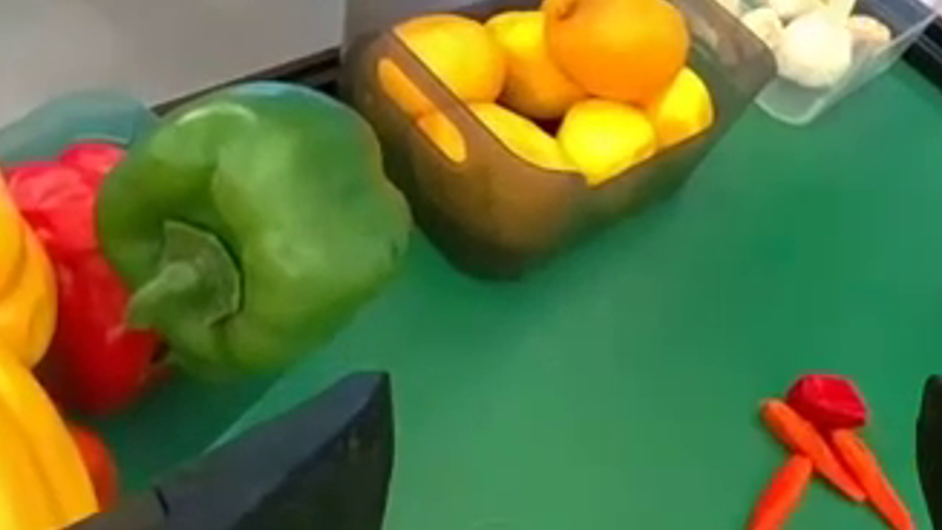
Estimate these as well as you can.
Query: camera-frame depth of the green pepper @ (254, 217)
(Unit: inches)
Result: around 9 inches
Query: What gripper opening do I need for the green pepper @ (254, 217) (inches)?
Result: around 3 inches
